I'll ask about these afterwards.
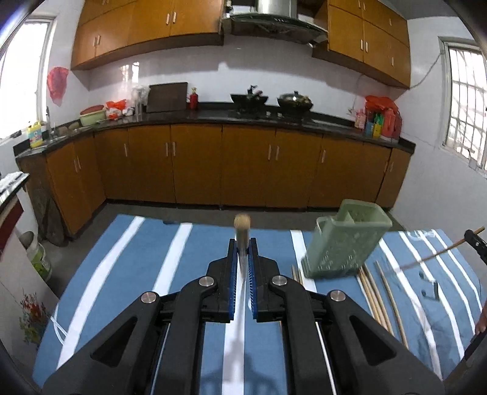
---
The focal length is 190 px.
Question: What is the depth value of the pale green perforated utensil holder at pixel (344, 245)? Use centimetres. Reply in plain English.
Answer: About 27 centimeters.

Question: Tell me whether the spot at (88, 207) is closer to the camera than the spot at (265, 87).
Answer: yes

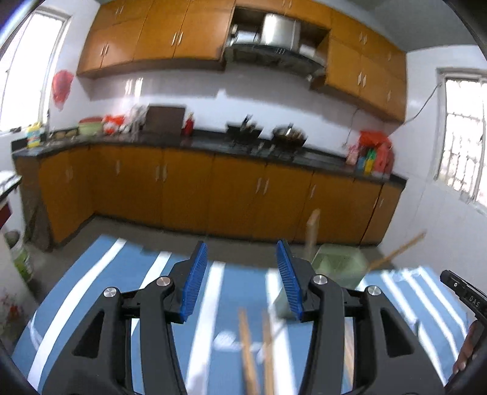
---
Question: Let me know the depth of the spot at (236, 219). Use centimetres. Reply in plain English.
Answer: The spot at (236, 219) sits about 149 centimeters away.

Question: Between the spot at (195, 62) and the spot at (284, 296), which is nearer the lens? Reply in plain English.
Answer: The spot at (284, 296), I think.

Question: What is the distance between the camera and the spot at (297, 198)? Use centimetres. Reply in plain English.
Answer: It's roughly 145 centimeters from the lens.

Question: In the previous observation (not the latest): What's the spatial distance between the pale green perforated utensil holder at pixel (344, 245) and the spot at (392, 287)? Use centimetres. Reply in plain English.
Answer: They're about 20 centimeters apart.

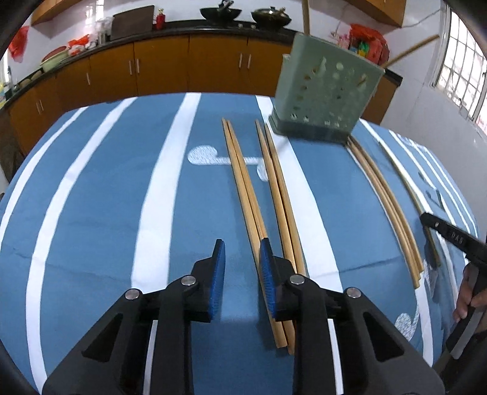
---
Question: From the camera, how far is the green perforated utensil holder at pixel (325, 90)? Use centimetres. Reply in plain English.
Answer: The green perforated utensil holder at pixel (325, 90) sits about 19 centimeters away.

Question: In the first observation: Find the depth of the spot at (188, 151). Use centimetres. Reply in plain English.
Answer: The depth is 131 centimeters.

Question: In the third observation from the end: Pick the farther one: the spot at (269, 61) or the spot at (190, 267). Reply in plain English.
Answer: the spot at (269, 61)

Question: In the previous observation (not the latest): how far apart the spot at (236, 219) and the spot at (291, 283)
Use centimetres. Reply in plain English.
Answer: About 141 centimeters.

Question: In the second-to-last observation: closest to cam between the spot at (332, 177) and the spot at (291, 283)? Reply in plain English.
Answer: I'd say the spot at (291, 283).

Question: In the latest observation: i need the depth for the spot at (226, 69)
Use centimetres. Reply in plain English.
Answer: Somewhere near 106 centimeters.

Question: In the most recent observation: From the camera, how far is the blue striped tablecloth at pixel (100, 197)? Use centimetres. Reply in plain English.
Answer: Looks like 14 centimeters.

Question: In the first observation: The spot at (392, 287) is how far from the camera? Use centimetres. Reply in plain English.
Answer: About 28 centimeters.

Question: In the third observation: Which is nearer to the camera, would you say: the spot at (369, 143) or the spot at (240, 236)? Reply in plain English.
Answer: The spot at (240, 236) is closer to the camera.

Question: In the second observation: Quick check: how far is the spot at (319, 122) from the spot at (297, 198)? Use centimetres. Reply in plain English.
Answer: Best guess: 94 centimeters.

